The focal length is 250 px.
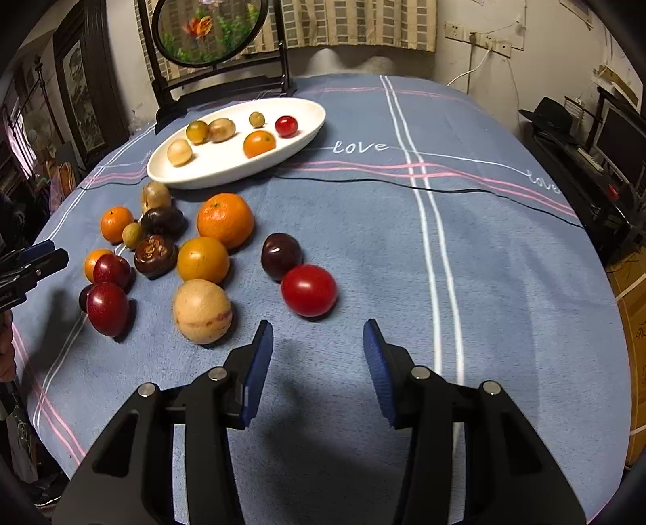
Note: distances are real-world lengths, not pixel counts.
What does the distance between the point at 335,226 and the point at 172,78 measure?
4.460ft

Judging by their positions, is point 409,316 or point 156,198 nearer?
point 409,316

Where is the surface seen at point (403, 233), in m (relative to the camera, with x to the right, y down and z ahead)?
(0.066, -0.023, 0.184)

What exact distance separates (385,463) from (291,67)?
51.57 inches

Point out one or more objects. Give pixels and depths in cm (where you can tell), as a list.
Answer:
- white oval plate (202,174)
- tan fruit (203,311): 12.2 cm
- red tomato (309,290): 13.5 cm

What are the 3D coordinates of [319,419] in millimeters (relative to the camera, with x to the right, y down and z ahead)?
(0, 81, 112)

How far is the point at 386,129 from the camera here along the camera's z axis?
292mm

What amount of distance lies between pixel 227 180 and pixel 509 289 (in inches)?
10.54

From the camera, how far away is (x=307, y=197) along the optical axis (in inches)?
8.61

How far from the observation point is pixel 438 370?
119 mm

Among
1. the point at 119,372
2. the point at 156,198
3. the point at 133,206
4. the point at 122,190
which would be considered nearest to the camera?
the point at 119,372

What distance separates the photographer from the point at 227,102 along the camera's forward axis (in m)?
0.498

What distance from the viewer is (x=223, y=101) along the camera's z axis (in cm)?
50.1

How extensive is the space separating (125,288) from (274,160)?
0.193 meters

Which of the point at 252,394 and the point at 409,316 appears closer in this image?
the point at 252,394

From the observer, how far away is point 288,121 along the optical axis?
283 mm

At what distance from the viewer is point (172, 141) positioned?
1.031 feet

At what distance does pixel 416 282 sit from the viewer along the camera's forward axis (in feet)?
0.516
